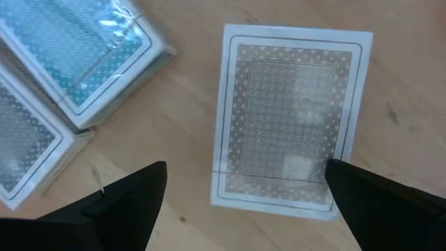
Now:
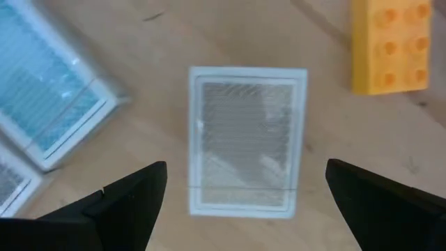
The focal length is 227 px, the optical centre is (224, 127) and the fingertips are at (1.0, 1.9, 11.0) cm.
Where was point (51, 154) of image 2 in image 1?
[86, 109]
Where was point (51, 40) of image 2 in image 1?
out of view
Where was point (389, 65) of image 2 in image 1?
out of view
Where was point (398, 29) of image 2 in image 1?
out of view
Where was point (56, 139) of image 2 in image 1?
[91, 91]
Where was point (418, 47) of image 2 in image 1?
out of view
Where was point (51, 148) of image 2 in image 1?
[86, 102]
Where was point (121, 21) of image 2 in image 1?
out of view
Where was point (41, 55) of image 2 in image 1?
out of view
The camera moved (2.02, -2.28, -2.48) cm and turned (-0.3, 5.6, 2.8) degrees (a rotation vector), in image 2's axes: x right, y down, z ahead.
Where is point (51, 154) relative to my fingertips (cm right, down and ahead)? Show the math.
Same point in image 1: (86, 109)
Lens distortion: small
With the camera's turn undone = (86, 109) rotated by (0.3, -5.6, -2.8) degrees = (53, 114)
Parallax in y = 114 - 154 = -40 px
Pixels from centre = 114 - 127 = -13 px
Depth = (focal length * move down - pixels from centre * move ahead) / parallax = (227 * (-2.28) - (-13) * (-2.48)) / (-40) = (-517.56 - 32.24) / (-40) = -549.8 / (-40) = 13.7 cm
Right of the camera ~ -10.6 cm
Down from the camera ~ 1.6 cm
Offset = (right, down, depth) - fingertips = (-10.6, 1.6, 13.7) - (1.0, 1.9, 11.0) = (-11.6, -0.3, 2.7) cm
Is that point where the fingertips would close? no
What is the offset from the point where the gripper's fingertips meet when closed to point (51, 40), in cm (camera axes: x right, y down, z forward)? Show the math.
Same point in image 1: out of view, so can't triangulate
Depth by eye ~ 12.7 cm
Right of the camera ~ -9.9 cm
Down from the camera ~ -5.0 cm
Offset = (right, down, depth) - fingertips = (-9.9, -5.0, 12.7) - (1.0, 1.9, 11.0) = (-10.9, -6.9, 1.7) cm
Is that point where the fingertips would close? no
